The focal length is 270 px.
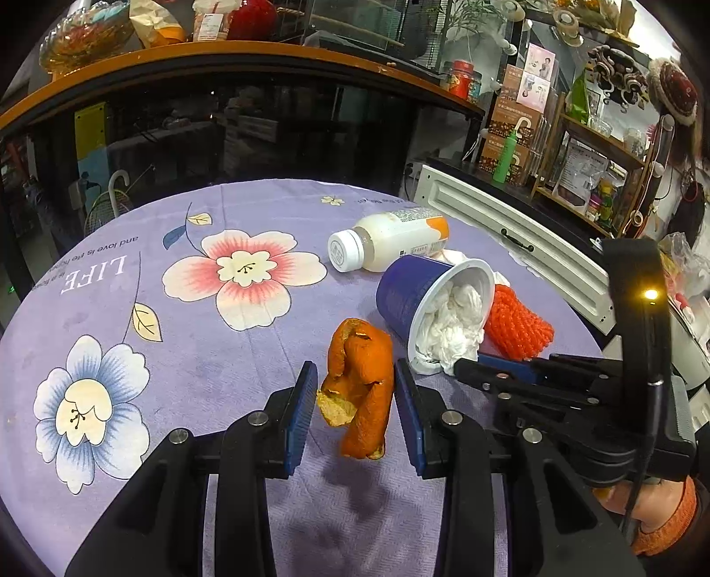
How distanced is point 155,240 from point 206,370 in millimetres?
220

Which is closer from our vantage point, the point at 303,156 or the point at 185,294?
the point at 185,294

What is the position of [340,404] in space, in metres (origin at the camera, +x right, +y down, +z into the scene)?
(-0.007, 0.046, 0.112)

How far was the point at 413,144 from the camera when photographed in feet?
4.116

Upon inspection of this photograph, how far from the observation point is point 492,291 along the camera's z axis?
0.196 meters

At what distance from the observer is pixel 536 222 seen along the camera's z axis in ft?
2.039

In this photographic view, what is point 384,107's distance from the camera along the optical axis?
3.861ft

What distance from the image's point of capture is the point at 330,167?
1451 mm

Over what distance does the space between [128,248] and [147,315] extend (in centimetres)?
14.4

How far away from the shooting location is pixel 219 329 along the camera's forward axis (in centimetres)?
19.8

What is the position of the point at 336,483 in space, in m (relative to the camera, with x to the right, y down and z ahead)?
(-0.011, 0.106, 0.130)

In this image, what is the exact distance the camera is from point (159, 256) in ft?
0.825

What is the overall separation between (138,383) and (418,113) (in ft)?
4.910

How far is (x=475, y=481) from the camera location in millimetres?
50

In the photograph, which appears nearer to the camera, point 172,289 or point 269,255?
point 172,289

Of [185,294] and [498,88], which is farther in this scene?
[498,88]

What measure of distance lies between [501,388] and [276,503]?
0.467 ft

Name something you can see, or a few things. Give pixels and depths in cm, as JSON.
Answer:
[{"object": "blue paper cup", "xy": [410, 295], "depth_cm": 17.2}, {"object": "white panel", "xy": [510, 231], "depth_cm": 68.6}, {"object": "orange peel", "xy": [361, 391], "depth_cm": 10.8}, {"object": "purple flowered cloth", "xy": [178, 311], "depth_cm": 20.1}]
